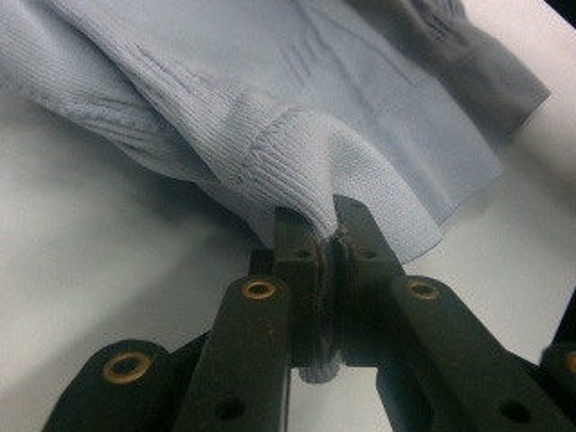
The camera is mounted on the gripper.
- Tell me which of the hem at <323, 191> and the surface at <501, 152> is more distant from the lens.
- the surface at <501, 152>
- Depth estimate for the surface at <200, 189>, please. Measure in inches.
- 6.1 in
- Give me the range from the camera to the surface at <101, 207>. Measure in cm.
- 13.8 cm
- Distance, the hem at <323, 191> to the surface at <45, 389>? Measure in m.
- 0.096 m
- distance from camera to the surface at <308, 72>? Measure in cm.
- 20.2 cm
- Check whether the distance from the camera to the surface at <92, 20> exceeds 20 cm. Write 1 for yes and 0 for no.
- 0
